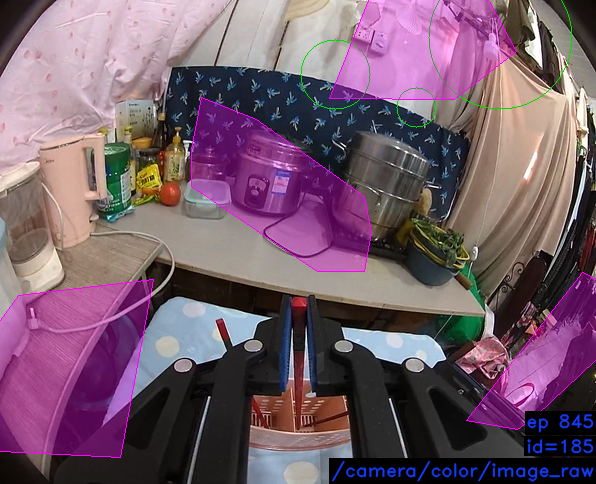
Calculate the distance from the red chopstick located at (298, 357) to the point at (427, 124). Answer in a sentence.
The red chopstick located at (298, 357) and the point at (427, 124) are 109.6 centimeters apart.

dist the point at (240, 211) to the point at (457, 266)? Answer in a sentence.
The actual distance between the point at (240, 211) and the point at (457, 266) is close to 73.5 centimeters.

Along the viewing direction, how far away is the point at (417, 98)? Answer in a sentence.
The depth of the point at (417, 98) is 86.6 centimeters.

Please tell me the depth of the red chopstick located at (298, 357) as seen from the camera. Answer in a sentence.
The red chopstick located at (298, 357) lies at roughly 11.9 centimeters from the camera.

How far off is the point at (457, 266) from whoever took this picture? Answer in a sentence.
Measured from the camera, the point at (457, 266) is 59.5 centimeters away.

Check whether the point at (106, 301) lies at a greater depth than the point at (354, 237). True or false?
false

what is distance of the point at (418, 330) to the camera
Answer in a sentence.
In camera coordinates, the point at (418, 330) has a depth of 83.0 centimeters.

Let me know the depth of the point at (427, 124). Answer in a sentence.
Relative to the camera, the point at (427, 124) sits at a depth of 82.5 centimeters.

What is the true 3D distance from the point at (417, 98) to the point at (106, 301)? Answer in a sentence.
A string stretched from the point at (417, 98) to the point at (106, 301) would measure 136.6 centimeters.

